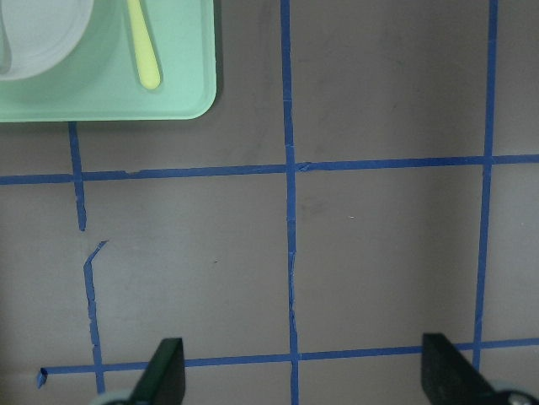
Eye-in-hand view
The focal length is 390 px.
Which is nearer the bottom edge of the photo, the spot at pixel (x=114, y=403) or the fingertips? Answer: The spot at pixel (x=114, y=403)
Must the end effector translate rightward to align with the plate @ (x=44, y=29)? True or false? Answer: False
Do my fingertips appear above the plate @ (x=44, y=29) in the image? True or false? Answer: False
